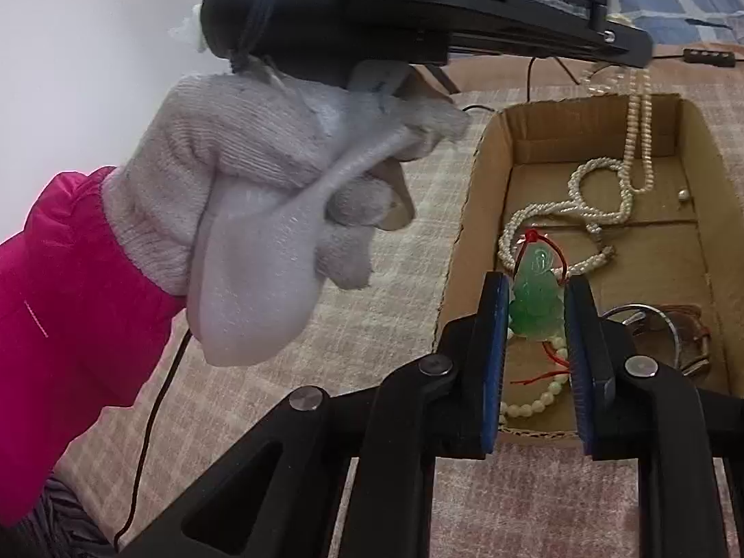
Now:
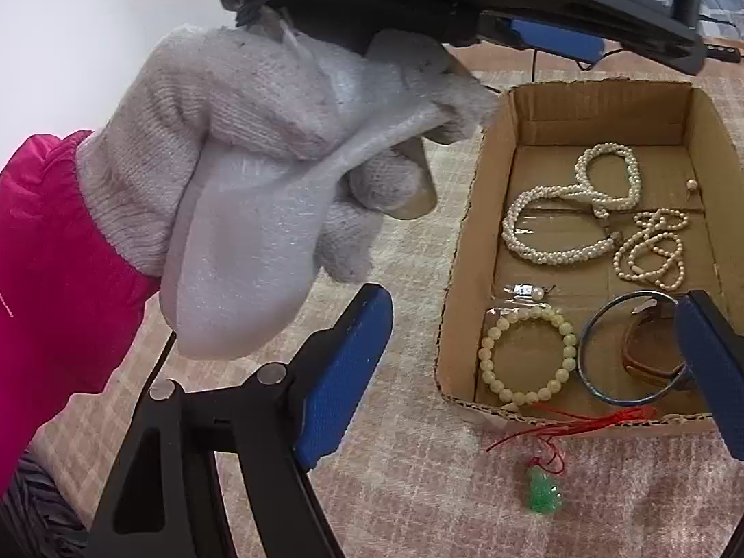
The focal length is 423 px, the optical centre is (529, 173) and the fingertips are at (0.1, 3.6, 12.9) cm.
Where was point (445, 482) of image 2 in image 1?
[446, 490]
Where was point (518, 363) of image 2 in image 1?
[513, 377]
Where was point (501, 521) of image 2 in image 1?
[498, 527]
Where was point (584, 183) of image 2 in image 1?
[576, 199]
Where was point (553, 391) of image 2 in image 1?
[546, 403]
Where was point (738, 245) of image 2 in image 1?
[726, 254]
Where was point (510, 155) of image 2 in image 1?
[506, 174]
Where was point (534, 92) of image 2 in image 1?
[525, 112]
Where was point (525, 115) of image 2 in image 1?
[519, 135]
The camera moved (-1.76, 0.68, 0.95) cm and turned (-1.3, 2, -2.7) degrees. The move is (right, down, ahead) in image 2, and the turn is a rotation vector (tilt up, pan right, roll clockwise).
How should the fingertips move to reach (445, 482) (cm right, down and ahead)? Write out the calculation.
Same point in image 1: (446, 490)
Lens distortion: too large to triangulate
Depth by eye: about 18.3 cm
Right of the camera: about -4.6 cm
Down from the camera: about 16.9 cm
Offset = (right, down, depth) - fingertips = (-4.6, 16.9, 18.3) - (0.1, 3.6, 12.9) = (-4.7, 13.3, 5.4) cm
Between the fingers? no
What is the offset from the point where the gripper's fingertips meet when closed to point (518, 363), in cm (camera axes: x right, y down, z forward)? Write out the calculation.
Same point in image 1: (513, 377)
Lens distortion: too large to triangulate
Depth by eye: about 23.0 cm
Right of the camera: about -0.6 cm
Down from the camera: about 11.1 cm
Offset = (right, down, depth) - fingertips = (-0.6, 11.1, 23.0) - (0.1, 3.6, 12.9) = (-0.7, 7.5, 10.1) cm
Between the fingers? no
